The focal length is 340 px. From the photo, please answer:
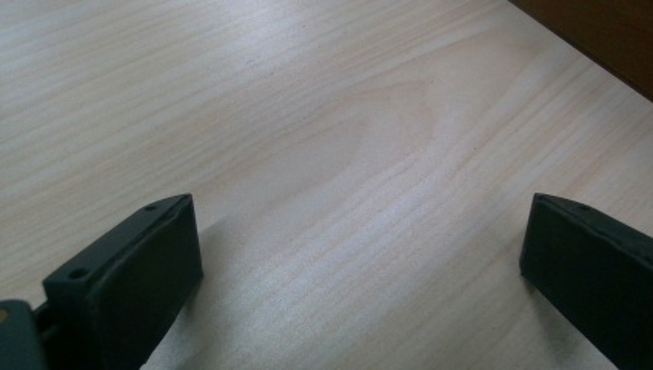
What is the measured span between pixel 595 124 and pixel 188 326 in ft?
0.536

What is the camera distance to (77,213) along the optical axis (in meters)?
0.111

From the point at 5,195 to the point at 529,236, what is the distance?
0.543 feet

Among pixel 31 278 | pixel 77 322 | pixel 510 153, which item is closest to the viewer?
pixel 77 322

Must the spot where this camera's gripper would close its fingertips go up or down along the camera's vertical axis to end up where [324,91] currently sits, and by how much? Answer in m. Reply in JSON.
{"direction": "up", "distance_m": 0.045}

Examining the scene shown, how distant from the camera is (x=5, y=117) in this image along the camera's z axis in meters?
0.127

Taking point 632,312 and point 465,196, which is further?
point 465,196

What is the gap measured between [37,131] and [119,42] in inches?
1.96

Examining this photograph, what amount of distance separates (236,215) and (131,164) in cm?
4.3

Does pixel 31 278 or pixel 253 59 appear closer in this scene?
pixel 31 278

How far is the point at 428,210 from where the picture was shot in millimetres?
114

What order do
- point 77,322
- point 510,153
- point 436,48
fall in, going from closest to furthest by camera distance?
point 77,322, point 510,153, point 436,48

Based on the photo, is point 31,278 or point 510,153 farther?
point 510,153

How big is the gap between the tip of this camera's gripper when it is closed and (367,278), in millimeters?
24

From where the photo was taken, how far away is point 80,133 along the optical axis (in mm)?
123

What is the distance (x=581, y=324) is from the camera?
75 mm

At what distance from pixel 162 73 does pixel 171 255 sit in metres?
0.093

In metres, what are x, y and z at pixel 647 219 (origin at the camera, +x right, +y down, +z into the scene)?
(0.110, 0.012, 0.114)

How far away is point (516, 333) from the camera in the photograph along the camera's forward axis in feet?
0.321

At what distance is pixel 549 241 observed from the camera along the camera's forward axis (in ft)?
0.270

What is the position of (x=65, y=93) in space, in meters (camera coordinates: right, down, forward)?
(-0.104, -0.037, 0.132)

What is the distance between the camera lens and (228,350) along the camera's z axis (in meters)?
0.095

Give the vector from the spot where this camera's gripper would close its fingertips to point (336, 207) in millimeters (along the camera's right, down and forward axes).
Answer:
(-6, 0, 1)

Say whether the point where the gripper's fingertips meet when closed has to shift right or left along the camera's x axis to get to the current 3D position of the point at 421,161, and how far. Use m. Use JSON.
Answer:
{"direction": "right", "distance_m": 0.025}

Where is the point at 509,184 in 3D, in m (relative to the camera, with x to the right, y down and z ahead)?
(0.065, 0.000, 0.119)

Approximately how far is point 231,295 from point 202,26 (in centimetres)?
11.6

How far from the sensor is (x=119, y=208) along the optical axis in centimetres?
11.2
